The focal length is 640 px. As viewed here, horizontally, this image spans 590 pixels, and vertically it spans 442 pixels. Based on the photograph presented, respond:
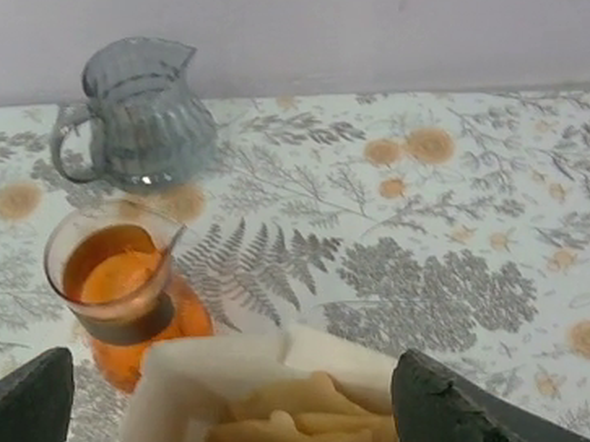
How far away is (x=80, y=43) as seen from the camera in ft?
1.836

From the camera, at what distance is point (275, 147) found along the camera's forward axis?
565 mm

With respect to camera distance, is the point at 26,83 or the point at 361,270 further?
the point at 26,83

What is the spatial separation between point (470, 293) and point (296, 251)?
0.134 metres

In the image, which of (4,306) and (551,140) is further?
(551,140)

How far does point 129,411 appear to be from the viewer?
0.304 meters

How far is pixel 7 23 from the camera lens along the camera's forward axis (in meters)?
0.540

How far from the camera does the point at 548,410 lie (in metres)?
0.427

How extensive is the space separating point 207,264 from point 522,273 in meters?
0.239

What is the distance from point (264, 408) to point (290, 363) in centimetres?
3.8

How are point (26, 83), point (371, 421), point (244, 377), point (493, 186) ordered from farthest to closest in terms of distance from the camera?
1. point (26, 83)
2. point (493, 186)
3. point (244, 377)
4. point (371, 421)

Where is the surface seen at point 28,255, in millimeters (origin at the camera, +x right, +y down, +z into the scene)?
(-221, 28, 510)

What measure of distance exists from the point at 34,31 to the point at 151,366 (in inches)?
14.22

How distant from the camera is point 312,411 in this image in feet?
1.103

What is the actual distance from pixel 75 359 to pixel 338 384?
22.1cm

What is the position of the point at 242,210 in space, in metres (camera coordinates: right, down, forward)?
(-0.044, -0.008, 0.529)

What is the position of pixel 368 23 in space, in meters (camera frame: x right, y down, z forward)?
(0.059, -0.161, 0.550)

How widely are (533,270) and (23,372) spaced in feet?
1.431

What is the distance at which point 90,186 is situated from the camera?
550mm

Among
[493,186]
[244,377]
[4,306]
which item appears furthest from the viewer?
[493,186]

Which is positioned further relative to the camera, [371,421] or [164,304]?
[164,304]

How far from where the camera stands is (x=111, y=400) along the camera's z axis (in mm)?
437

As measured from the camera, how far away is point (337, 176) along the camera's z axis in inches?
21.47
